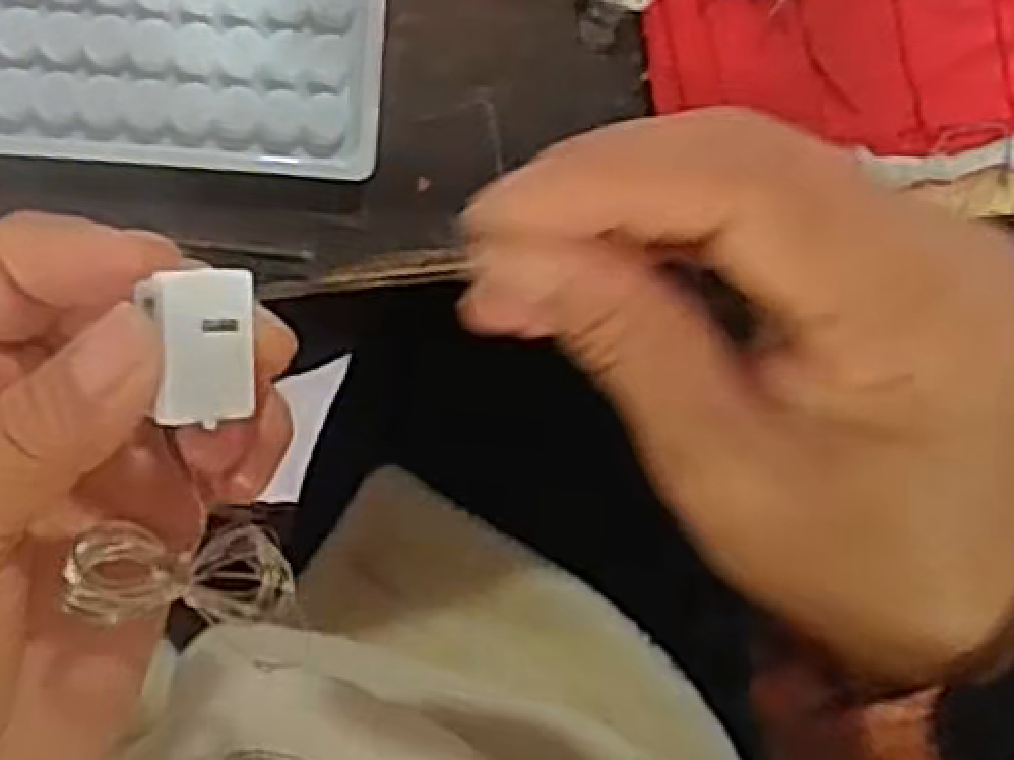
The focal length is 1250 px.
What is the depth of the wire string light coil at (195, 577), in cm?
24.0
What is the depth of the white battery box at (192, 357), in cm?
22.7
